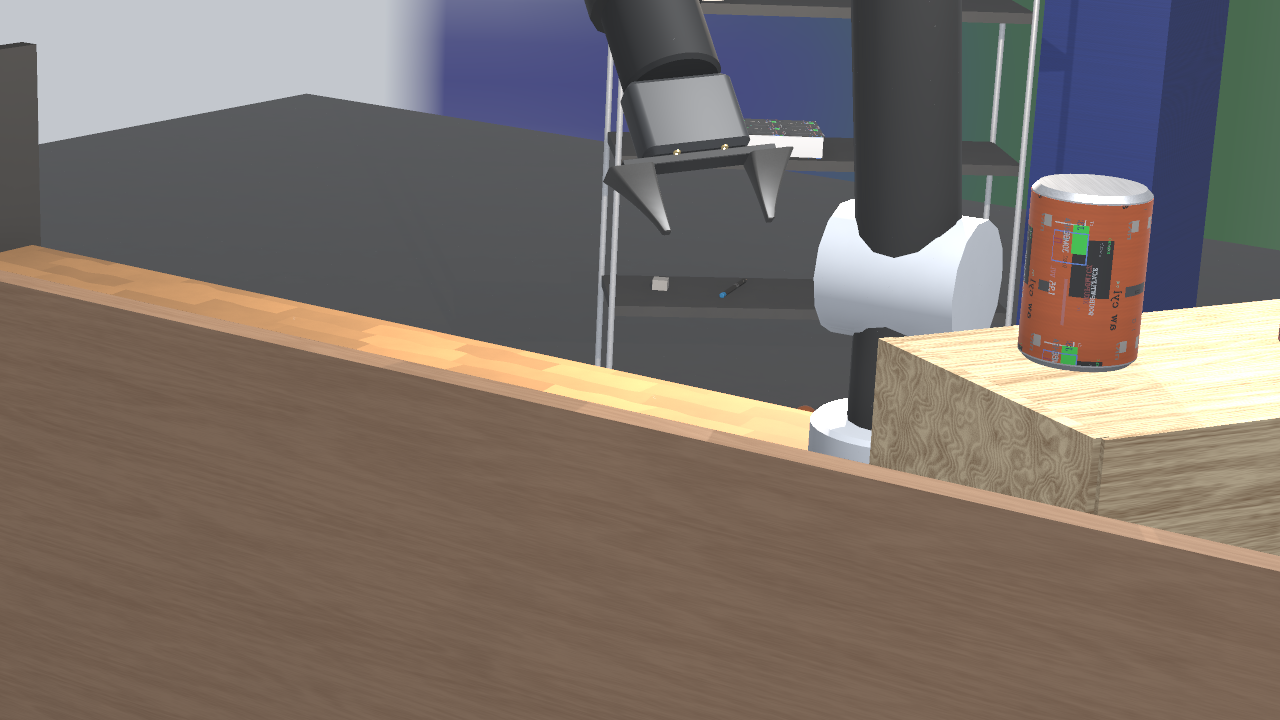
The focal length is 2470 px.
Input: how far between the can @ <1085, 272> and pixel <961, 279>
(in meters) Return JSON.
Output: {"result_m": 0.39}
Input: Can you tell how far the can @ <1085, 272> is from the camera (meters)? Return JSON.
Output: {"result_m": 1.49}
Input: How far is pixel <866, 311> to pixel <1267, 551> (meters)? Return JSON.
Output: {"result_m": 0.51}
Input: Checking: how far is pixel <977, 395> from my camera right now (meters)? Return JSON.
Output: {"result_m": 1.47}
Input: Is the camera closer to pixel <1041, 672> than to pixel <1267, 551>? Return JSON.
Output: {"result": true}
Input: Tell me the distance from the viewpoint to pixel <623, 17>. (in meters) Return JSON.
Output: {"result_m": 1.66}
Input: Which is closer to where the photo was taken from, pixel <418, 267> or pixel <961, 279>? Return JSON.
Output: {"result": "pixel <961, 279>"}
Input: need distance pixel <623, 17> to pixel <977, 395>
(in meters) Return JSON.
Output: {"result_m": 0.38}
